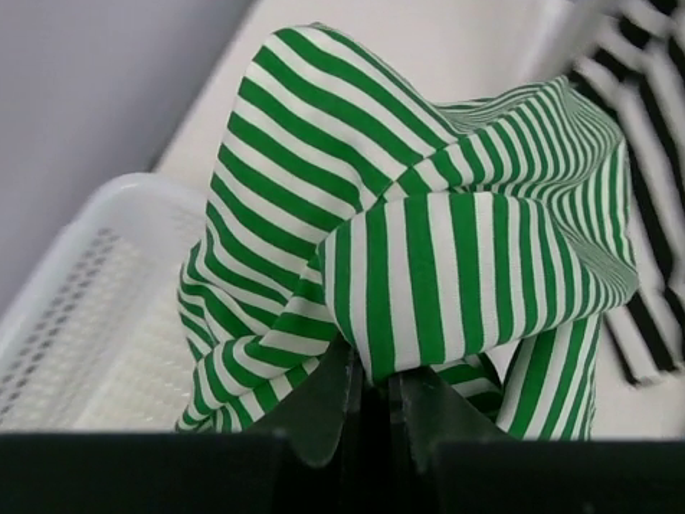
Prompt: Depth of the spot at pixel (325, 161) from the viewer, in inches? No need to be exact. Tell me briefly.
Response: 6 in from the camera.

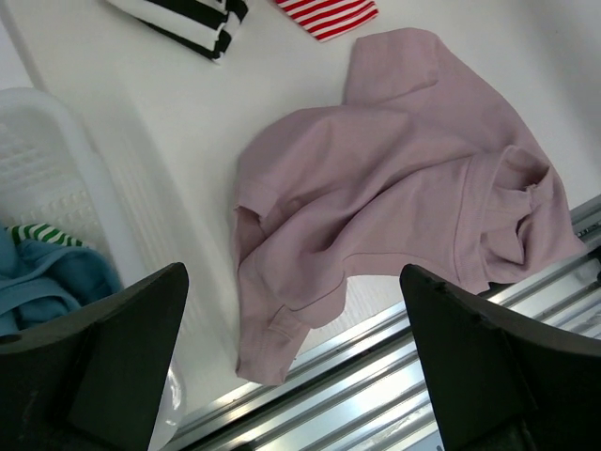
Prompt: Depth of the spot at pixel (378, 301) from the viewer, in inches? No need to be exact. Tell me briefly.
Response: 14 in from the camera.

